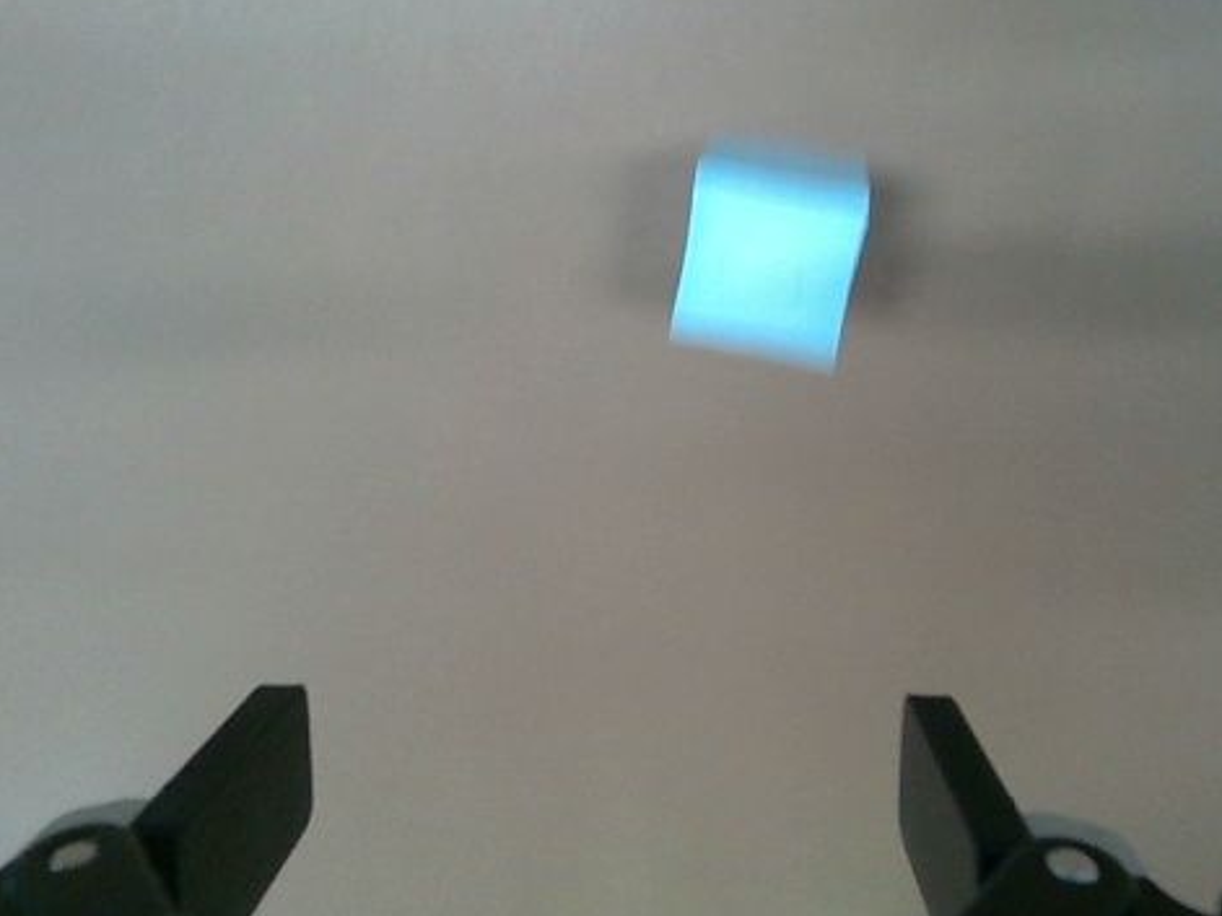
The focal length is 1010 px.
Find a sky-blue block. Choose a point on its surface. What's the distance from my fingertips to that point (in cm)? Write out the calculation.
Where the fingertips would meet: at (606, 752), depth: about 16.4 cm
Sky-blue block: at (779, 211), depth: about 35.1 cm
Forward = object depth - fingertip depth = 35.1 - 16.4 = 18.7 cm
Right of the fingertips: about 4.9 cm
Down from the fingertips: about -11.8 cm
Straight-line distance = sqrt(forward^2 + right^2 + down^2) = sqrt(18.7^2 + 4.9^2 + (-11.8)^2) = 22.6 cm
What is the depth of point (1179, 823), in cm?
48.2
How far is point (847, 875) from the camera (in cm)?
52.4
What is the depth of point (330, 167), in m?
0.42
